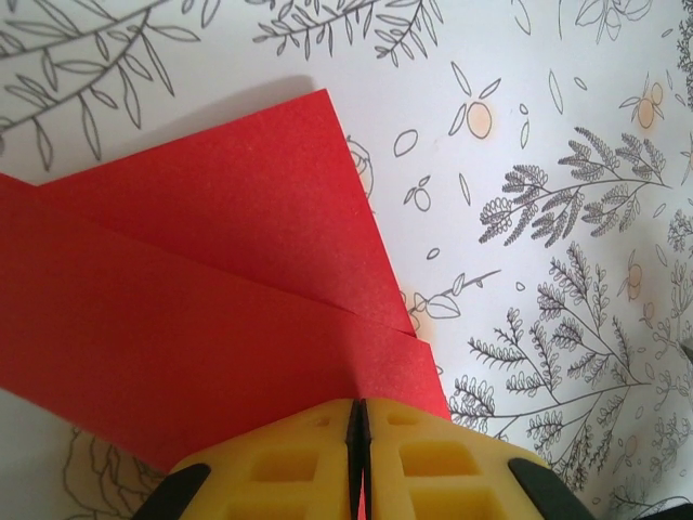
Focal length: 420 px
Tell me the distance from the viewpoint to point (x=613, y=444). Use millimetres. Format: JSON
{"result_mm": 160}
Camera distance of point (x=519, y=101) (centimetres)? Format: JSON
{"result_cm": 11.7}
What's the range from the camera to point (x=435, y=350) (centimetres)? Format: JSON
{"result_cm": 10.7}
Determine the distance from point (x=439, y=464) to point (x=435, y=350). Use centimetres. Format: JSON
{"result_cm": 3.9}
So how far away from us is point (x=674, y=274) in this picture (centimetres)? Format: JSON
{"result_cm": 17.7}
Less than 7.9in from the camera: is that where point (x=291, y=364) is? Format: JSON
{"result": true}
